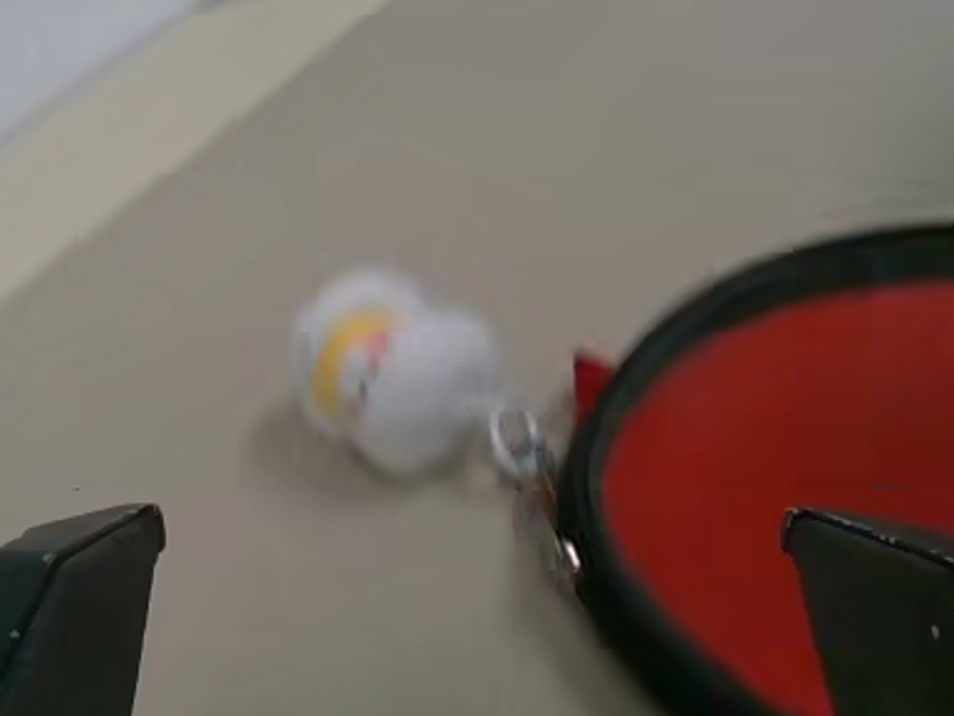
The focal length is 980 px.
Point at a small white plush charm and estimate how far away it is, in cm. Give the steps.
Pixel: (390, 375)
Endpoints: (345, 444), (430, 296)
Span in pixels = √((430 − 345)² + (444 − 296)²) = 171 px
Physical span ≈ 4.7 cm
Distance from the camera = focal length × physical span / span in pixels = 980 × 4.7 / 171 = 26.9 cm
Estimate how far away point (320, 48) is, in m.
0.541
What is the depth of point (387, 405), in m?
0.256
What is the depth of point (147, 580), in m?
0.098
